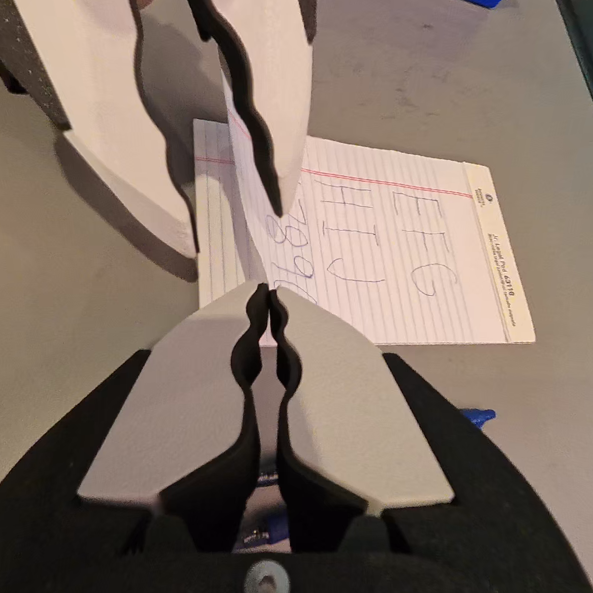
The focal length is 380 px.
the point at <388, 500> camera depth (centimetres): 6.2
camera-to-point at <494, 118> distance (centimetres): 31.5
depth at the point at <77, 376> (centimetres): 15.0
